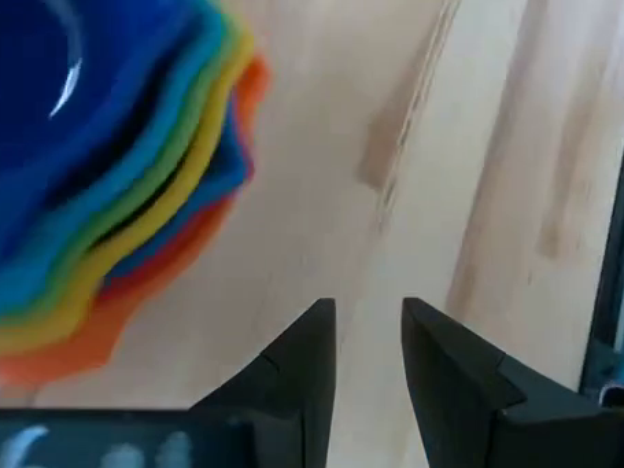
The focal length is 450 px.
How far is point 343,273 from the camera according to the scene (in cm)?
16.0

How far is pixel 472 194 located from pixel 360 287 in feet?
0.23

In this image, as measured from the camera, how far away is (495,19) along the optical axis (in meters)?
0.20

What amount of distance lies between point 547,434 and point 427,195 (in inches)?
5.50

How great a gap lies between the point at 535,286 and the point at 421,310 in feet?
0.43

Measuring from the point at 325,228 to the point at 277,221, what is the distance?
0.059ft

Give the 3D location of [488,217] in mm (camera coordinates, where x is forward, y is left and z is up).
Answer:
(192, -78, 7)

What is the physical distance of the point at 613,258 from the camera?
22.7cm

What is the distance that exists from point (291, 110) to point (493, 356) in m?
0.11

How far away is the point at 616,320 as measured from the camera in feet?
0.73

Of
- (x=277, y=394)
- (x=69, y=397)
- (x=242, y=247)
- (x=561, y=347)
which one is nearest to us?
(x=277, y=394)

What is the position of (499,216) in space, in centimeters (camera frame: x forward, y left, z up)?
(19.5, -8.5, 0.8)

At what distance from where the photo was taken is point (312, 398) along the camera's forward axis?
2.48 inches

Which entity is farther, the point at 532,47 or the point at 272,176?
the point at 532,47

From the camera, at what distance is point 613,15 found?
24.7cm

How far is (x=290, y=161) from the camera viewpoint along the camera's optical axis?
6.10 inches

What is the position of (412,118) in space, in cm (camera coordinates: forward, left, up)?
(17.9, -4.1, 4.7)

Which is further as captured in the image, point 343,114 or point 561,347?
point 561,347

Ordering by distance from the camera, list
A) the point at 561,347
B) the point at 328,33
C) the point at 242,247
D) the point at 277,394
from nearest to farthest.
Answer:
the point at 277,394 → the point at 242,247 → the point at 328,33 → the point at 561,347

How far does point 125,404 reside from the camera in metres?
0.13

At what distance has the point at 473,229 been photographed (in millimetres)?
188

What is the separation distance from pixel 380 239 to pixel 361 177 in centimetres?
2.4

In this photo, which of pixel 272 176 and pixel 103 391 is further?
pixel 272 176
